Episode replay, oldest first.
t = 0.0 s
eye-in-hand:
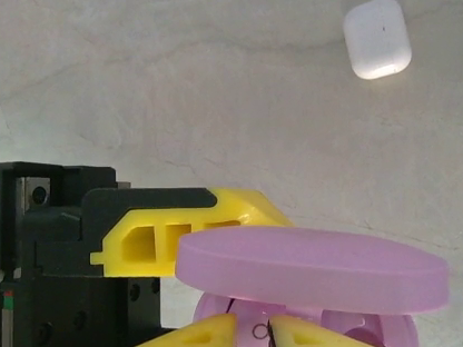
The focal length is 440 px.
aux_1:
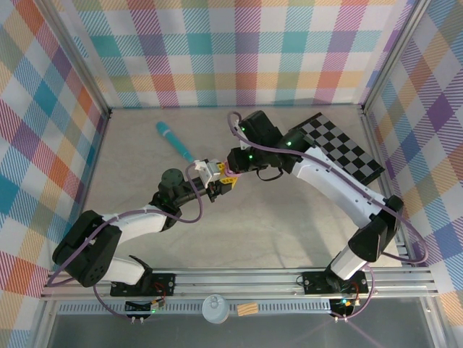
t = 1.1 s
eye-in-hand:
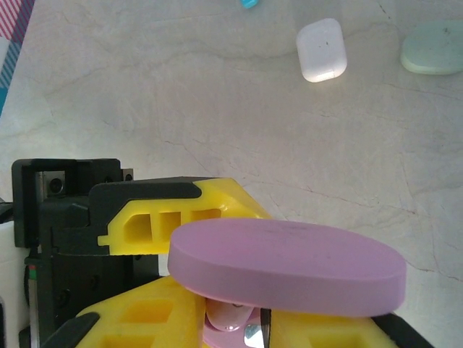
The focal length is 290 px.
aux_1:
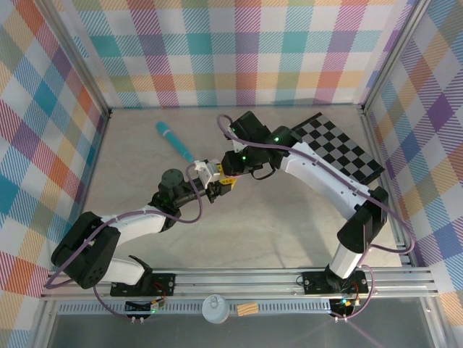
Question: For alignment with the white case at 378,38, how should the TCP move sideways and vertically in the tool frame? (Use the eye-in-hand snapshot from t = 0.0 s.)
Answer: That's 9.6 centimetres to the right and 1.9 centimetres up.

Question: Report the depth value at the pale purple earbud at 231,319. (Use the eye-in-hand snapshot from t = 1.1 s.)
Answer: 8.9 centimetres or so.

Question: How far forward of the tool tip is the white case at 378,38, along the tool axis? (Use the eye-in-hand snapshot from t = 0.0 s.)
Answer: 26.6 centimetres or so.

